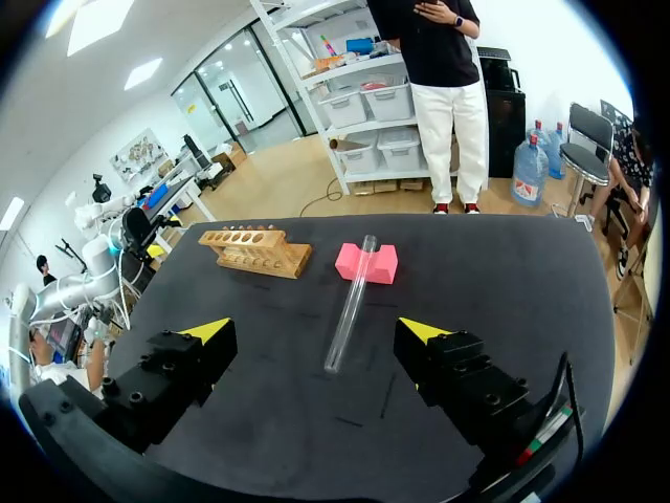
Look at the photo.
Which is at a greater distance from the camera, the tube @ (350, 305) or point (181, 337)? I'd go with the tube @ (350, 305).
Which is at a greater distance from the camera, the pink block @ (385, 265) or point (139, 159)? I'd go with point (139, 159).
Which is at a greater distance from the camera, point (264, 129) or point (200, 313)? I'd go with point (264, 129).
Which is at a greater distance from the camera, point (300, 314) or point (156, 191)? I'd go with point (156, 191).
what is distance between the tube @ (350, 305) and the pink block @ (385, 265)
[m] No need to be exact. Estimated: 0.07 metres.
